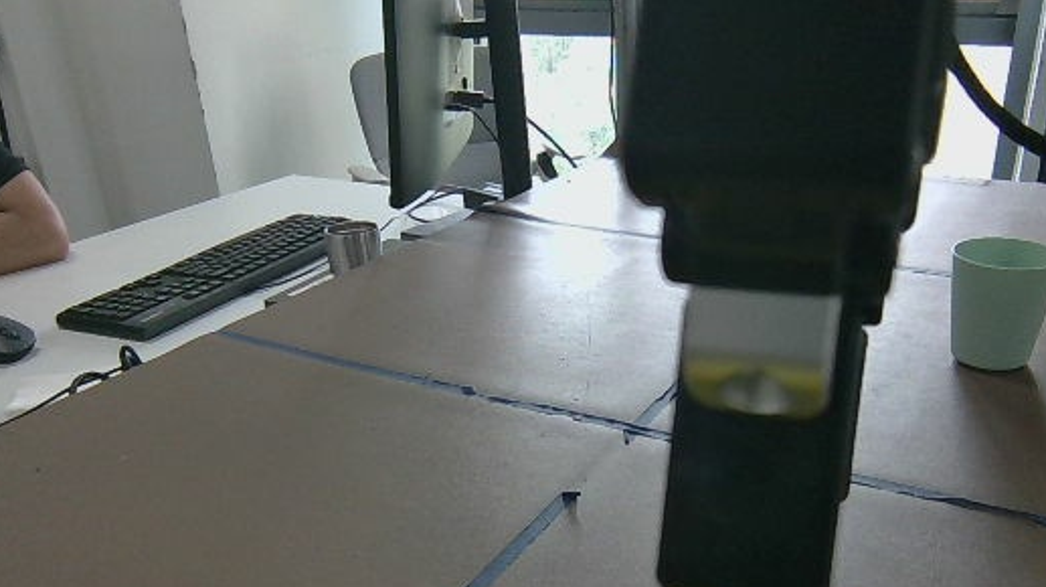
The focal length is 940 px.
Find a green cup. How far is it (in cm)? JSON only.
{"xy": [1004, 276], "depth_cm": 65.1}
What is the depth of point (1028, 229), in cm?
100.8
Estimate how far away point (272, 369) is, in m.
0.73
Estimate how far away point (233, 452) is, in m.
0.62
